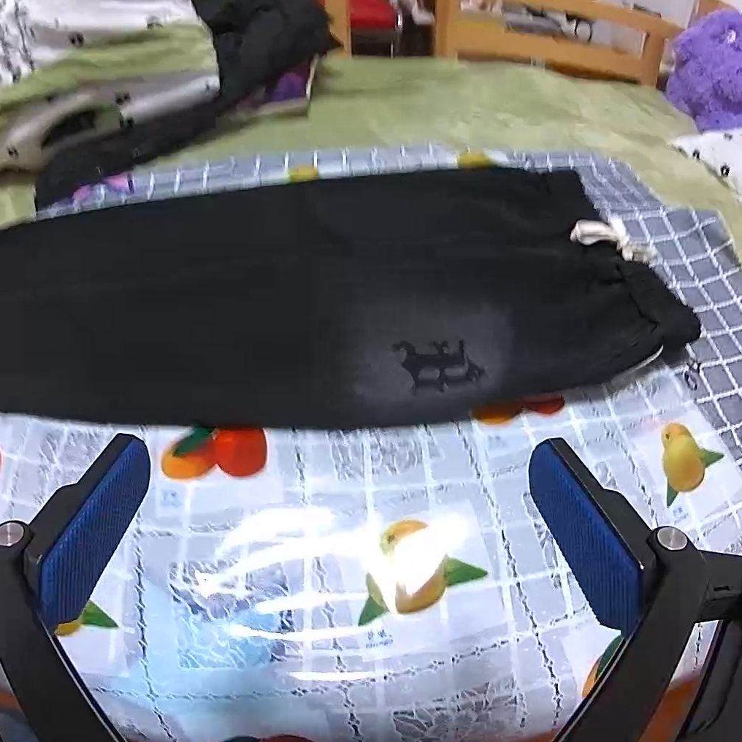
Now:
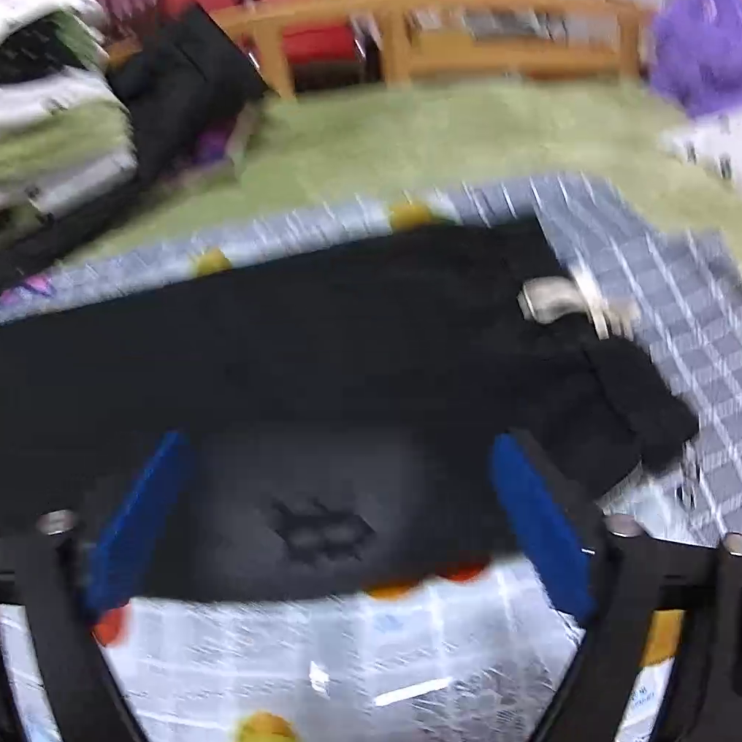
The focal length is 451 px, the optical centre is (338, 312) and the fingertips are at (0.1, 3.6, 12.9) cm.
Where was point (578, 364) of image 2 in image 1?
[612, 274]
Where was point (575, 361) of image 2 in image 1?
[609, 272]
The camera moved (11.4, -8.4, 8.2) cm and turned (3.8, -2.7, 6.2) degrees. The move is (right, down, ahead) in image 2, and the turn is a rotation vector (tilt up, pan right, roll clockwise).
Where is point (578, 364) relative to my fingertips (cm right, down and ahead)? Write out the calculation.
Same point in image 1: (612, 274)
Lens distortion: too large to triangulate
Estimated depth ≈ 31.0 cm
Right of the camera ≈ 18.5 cm
Down from the camera ≈ 4.0 cm
From the fingertips = (right, down, depth) - fingertips = (18.5, 4.0, 31.0) - (0.1, 3.6, 12.9) = (18.4, 0.4, 18.1) cm
Between the fingers? no
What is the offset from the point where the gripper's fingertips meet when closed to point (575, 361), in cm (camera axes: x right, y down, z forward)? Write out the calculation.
Same point in image 1: (609, 272)
Lens distortion: too large to triangulate
Estimated depth ≈ 31.2 cm
Right of the camera ≈ 18.3 cm
Down from the camera ≈ 3.8 cm
From the fingertips = (right, down, depth) - fingertips = (18.3, 3.8, 31.2) - (0.1, 3.6, 12.9) = (18.2, 0.2, 18.3) cm
Between the fingers? no
